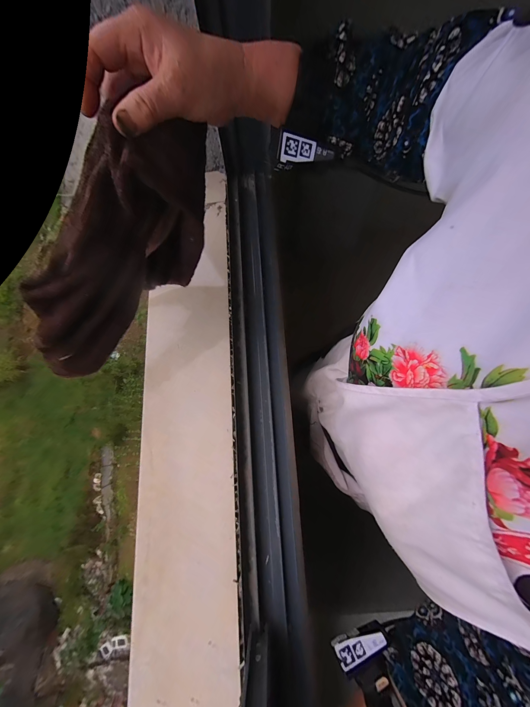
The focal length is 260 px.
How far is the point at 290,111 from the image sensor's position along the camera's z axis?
26.4 cm

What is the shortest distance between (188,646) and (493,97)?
61.0cm

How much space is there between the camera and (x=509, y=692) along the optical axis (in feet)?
0.79

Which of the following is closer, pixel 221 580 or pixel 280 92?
pixel 280 92

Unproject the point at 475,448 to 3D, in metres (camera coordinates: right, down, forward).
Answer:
(0.131, 0.059, 0.162)

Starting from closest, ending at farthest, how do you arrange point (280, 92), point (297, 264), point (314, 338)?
1. point (280, 92)
2. point (297, 264)
3. point (314, 338)

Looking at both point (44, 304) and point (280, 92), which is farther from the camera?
point (44, 304)

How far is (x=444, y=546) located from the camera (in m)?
0.18

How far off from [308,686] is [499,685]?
203mm

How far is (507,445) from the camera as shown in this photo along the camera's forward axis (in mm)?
150

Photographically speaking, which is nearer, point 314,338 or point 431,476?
point 431,476

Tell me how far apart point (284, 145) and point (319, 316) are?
45.2cm

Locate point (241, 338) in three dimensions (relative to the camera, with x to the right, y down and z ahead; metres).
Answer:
(-0.037, -0.024, 0.418)

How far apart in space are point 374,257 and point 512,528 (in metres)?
0.53

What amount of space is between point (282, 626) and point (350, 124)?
566 millimetres

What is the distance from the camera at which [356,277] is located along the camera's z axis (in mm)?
614

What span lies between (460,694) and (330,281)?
2.105 feet

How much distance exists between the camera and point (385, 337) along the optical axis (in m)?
0.21

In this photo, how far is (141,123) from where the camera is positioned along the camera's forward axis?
214 mm

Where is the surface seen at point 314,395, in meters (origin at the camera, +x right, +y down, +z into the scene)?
(0.087, 0.074, 0.464)

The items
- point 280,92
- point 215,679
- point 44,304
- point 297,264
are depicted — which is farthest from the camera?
point 297,264

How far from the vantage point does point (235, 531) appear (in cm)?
34.3

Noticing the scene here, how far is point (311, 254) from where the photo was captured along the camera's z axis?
0.61m
